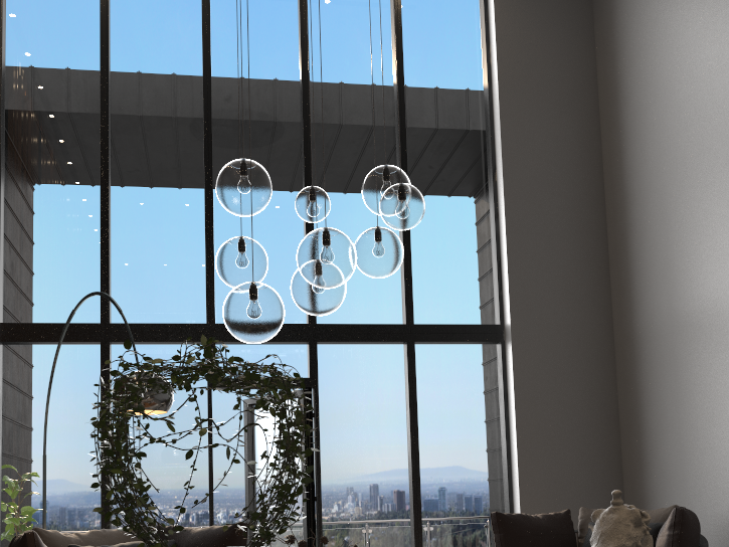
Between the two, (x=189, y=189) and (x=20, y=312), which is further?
(x=189, y=189)

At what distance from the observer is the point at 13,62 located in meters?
7.77

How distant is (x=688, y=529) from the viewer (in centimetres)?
526

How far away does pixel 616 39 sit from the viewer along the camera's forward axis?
8102 mm

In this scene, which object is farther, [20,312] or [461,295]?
[461,295]

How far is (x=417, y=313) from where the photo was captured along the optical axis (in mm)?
7845

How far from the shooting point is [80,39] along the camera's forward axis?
26.0 ft

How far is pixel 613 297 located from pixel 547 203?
1.02 metres

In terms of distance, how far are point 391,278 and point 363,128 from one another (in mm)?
1390

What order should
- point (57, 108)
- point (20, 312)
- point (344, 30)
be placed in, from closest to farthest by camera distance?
1. point (20, 312)
2. point (57, 108)
3. point (344, 30)

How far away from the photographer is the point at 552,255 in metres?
7.92

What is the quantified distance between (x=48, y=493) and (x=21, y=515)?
268 millimetres

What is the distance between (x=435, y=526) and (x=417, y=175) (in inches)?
124

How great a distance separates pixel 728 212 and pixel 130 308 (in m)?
4.68

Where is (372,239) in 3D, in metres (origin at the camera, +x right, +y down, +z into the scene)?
(0.04, -0.15, 4.07)

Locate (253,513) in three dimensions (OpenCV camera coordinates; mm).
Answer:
(-181, 389, 1397)

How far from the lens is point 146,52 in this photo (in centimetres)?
801

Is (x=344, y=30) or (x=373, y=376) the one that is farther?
(x=344, y=30)

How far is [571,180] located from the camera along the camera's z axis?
26.7ft

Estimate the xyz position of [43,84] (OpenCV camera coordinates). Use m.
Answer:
(-2.72, -1.57, 7.77)

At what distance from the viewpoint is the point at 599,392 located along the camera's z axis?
25.2ft

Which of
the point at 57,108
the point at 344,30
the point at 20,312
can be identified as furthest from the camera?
the point at 344,30

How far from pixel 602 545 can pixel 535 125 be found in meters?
7.04
